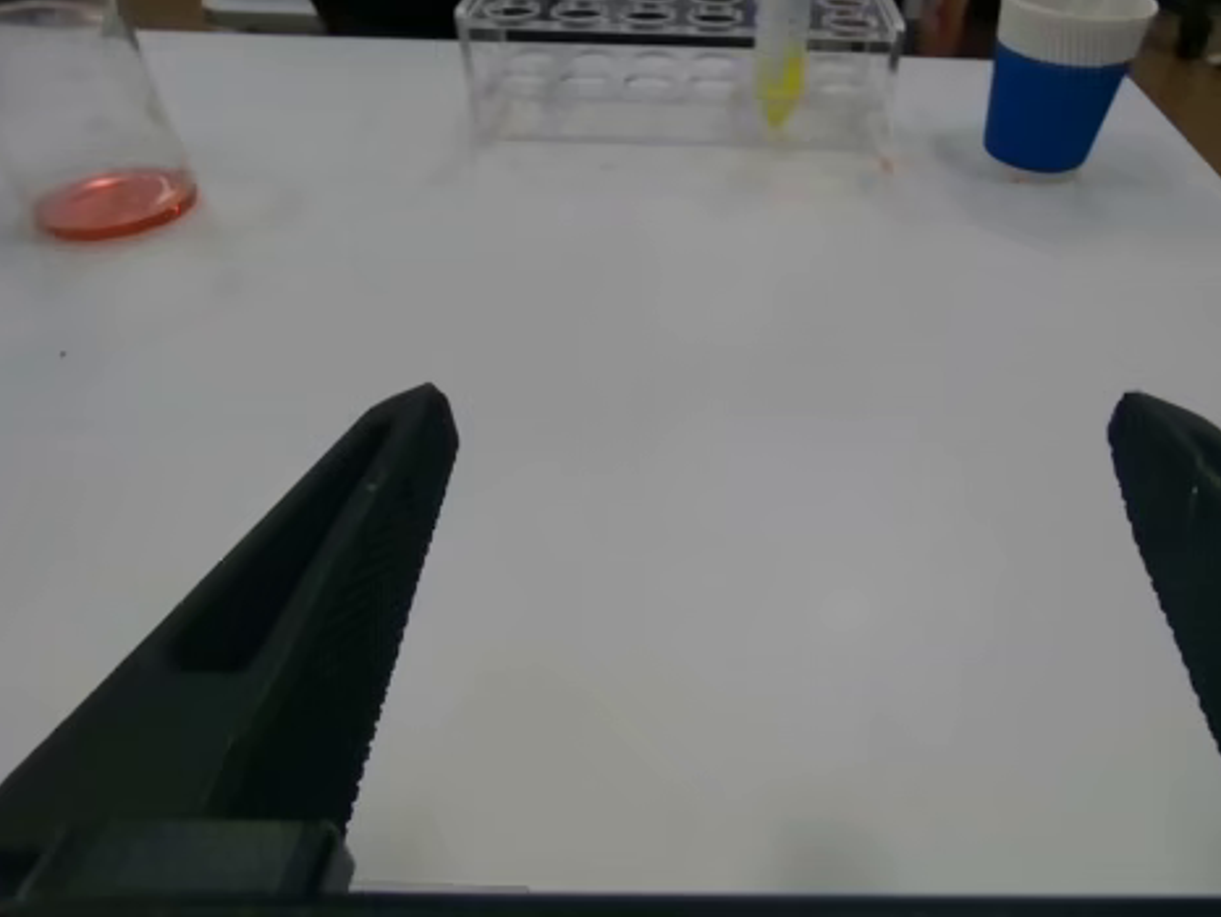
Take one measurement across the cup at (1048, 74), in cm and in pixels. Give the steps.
Real size ≈ 6.4 cm
Edges: (995, 69), (1120, 83)
Apparent size = √((1120 − 995)² + (83 − 69)²) = 126 px
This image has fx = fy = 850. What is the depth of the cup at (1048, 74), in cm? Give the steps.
Depth = focal length × real size / apparent size = 850 × 6.4 / 126 = 43.2 cm
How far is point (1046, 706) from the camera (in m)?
0.25
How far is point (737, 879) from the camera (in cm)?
21.1
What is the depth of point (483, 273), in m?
0.40
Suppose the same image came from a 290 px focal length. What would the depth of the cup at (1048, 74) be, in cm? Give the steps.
Depth = focal length × real size / apparent size = 290 × 6.4 / 126 = 14.7 cm
